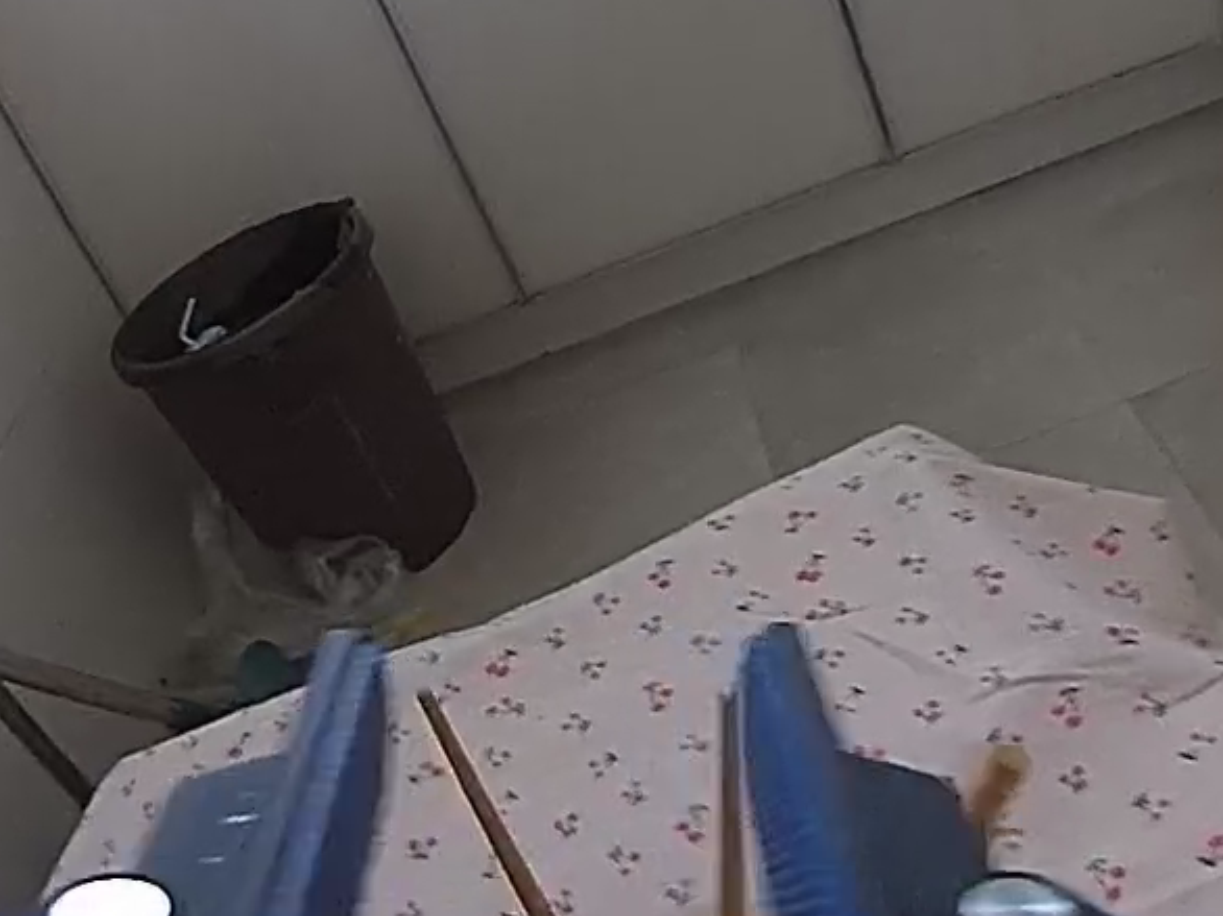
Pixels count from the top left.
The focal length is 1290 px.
Does the dark bin near (303,412) stay within the width that fits between gripper fingers opened to 40 cm?
Options: Yes | No
Answer: Yes
Does the dark bin near (303,412) have to shift right or left so it's in the horizontal middle of the photo?
Options: right | left
Answer: right
